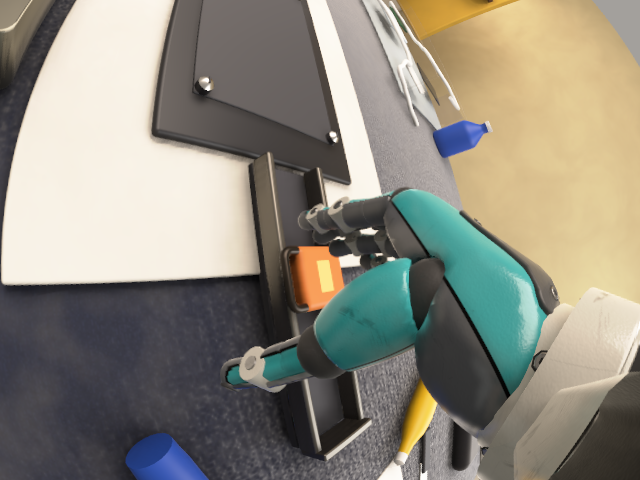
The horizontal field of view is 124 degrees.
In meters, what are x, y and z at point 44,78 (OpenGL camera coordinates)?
(-0.192, 0.112, -0.118)

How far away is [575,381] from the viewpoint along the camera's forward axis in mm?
25

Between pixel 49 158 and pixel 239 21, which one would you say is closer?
pixel 49 158

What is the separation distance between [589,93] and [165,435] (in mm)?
2534

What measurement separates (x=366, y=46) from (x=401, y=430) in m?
0.89

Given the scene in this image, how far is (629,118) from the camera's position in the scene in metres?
1.07

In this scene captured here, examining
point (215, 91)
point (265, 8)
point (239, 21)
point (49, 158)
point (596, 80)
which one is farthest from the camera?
point (596, 80)

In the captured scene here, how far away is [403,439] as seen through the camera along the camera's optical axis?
34.1 centimetres

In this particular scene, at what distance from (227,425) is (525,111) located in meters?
2.32

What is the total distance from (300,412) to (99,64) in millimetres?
318

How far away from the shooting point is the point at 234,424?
0.19 meters

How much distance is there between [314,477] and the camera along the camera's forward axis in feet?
0.76

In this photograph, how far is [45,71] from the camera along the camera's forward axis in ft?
0.39

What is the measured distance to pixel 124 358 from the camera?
148 mm

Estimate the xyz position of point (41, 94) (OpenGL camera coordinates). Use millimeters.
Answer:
(-188, 98, -117)

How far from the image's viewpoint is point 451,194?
969 millimetres

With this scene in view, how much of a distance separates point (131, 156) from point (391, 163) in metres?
0.49

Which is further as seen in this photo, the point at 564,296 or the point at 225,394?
the point at 564,296

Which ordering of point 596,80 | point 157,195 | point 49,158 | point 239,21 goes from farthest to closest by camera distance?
1. point 596,80
2. point 239,21
3. point 157,195
4. point 49,158

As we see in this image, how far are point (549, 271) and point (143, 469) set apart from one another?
2.14 meters

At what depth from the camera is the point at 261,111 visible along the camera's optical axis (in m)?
0.27

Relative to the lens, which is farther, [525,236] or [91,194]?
[525,236]

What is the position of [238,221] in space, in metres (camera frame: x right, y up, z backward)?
(-0.067, 0.015, -0.236)
